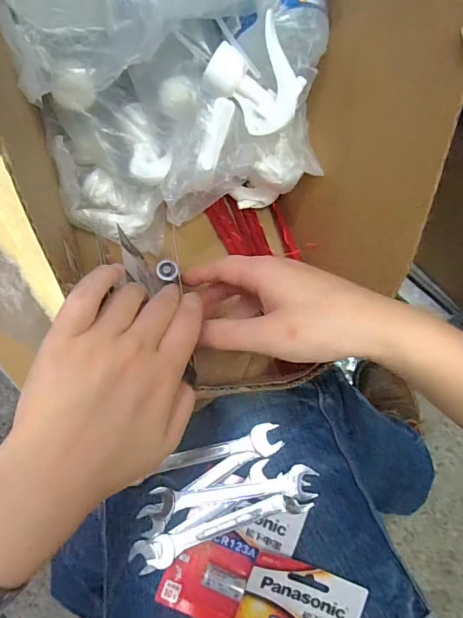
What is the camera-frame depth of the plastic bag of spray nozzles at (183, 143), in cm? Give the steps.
Opposite edges: (48, 147), (328, 31)
Physical size across the line of sight ≈ 24.0 cm
Size in the image = √((328 − 48)² + (147 − 31)²) = 303 px
Focal length ≈ 430 px
Distance = focal length × physical size / size in the image = 430 × 24.0 / 303 = 34.1 cm
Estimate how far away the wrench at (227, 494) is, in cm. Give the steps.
Opposite edges: (137, 515), (317, 494)
Physical size across the line of sight ≈ 15.1 cm
Size in the image = √((317 − 137)² + (515 − 494)²) = 181 px
Distance = focal length × physical size / size in the image = 430 × 15.1 / 181 = 35.9 cm
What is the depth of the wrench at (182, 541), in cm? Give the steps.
Opposite edges: (144, 560), (312, 503)
Physical size across the line of sight ≈ 14.6 cm
Size in the image = √((312 − 144)² + (560 − 503)²) = 177 px
Distance = focal length × physical size / size in the image = 430 × 14.6 / 177 = 35.5 cm
